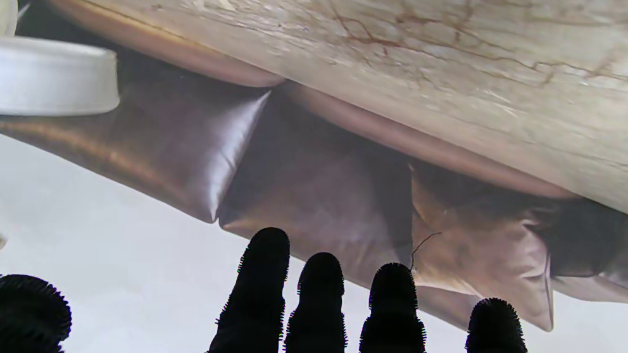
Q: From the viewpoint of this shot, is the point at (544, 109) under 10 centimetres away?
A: No.
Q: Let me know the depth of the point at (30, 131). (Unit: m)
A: Approximately 0.498 metres.
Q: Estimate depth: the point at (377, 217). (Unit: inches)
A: Maybe 17.8 inches.
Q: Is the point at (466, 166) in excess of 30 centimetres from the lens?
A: Yes.
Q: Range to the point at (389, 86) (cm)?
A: Around 25.0 centimetres.
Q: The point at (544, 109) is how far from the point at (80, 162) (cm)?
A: 54.7 centimetres
